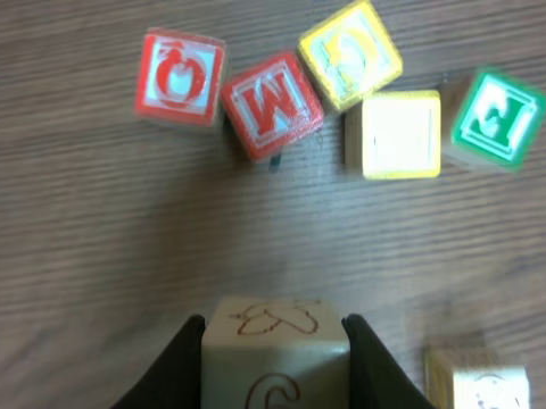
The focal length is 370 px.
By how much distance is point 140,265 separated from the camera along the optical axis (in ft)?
0.566

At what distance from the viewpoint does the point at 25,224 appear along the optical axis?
17.0 cm

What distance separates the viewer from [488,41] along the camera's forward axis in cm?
16.5

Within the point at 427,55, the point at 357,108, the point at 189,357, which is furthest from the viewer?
the point at 427,55

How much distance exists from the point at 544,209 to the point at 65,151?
0.733 feet

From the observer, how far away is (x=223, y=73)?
140mm

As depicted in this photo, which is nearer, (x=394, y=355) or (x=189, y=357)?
(x=189, y=357)

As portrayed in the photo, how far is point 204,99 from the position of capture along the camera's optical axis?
0.135 m

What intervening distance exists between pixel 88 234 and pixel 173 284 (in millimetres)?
46

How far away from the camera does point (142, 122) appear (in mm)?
166

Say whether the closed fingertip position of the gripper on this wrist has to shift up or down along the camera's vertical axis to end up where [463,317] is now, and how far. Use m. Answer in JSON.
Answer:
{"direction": "down", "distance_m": 0.021}

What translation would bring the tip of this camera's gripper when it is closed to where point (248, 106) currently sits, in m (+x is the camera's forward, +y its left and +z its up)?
(0.040, 0.007, 0.070)

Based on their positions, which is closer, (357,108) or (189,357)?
(189,357)

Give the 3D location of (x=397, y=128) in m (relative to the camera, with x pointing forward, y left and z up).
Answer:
(0.138, -0.046, 0.028)

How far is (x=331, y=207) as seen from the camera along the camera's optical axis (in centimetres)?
17.1

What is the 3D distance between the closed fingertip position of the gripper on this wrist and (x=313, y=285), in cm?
8.2

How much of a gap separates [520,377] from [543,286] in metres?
0.050

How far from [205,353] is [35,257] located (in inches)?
5.38

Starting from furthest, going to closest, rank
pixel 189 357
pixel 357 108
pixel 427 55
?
pixel 427 55
pixel 357 108
pixel 189 357

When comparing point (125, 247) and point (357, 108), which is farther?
point (125, 247)

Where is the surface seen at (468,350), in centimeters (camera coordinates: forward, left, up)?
(17.7, -9.4, -7.0)

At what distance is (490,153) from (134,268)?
0.520ft

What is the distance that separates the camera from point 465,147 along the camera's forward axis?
138 mm

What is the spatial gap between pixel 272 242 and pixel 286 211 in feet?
0.051

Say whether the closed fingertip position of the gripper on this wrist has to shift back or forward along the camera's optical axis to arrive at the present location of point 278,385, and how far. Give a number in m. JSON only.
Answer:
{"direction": "back", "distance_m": 0.019}

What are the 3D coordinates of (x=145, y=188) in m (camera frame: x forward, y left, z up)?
(0.169, 0.059, 0.008)

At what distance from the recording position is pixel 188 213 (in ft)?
0.559
